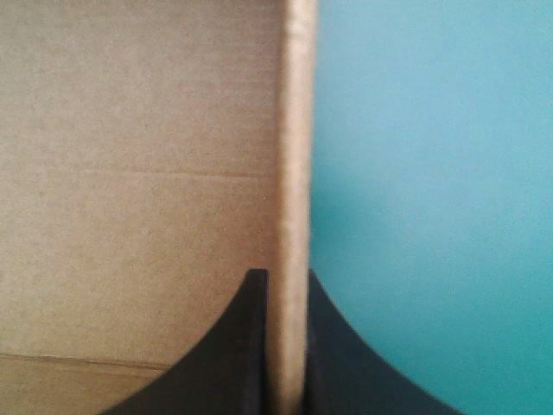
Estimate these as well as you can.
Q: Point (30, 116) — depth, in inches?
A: 6.5
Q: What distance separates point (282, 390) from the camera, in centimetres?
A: 7.3
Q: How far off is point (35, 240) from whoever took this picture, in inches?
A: 6.8
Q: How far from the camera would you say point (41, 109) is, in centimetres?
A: 16.5
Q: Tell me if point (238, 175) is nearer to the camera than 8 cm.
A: no
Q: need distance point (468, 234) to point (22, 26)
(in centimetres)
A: 20.5
